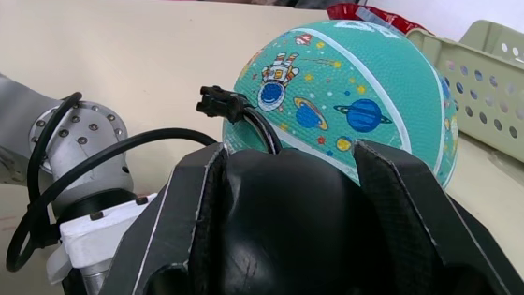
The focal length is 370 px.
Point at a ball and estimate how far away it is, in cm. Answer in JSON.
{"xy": [336, 82], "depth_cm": 22.1}
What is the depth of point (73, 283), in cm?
17.5
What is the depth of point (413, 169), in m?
0.07
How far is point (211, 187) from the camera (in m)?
0.07
